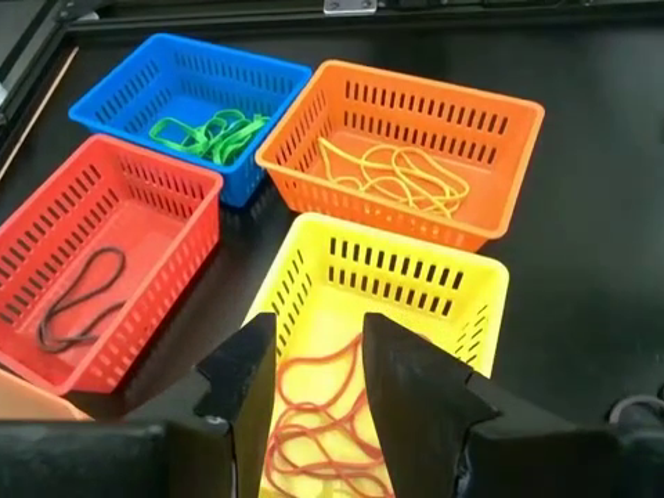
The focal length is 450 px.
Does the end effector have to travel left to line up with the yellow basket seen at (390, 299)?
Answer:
no
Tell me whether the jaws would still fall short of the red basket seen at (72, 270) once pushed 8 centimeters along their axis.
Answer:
yes
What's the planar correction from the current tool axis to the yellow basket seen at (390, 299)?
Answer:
right 2.2 inches, down 2.5 inches
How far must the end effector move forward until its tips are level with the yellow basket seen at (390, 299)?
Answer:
5.9 inches
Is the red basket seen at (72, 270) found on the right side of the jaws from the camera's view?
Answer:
no
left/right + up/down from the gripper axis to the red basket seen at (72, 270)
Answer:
left 6.3 inches, down 2.5 inches
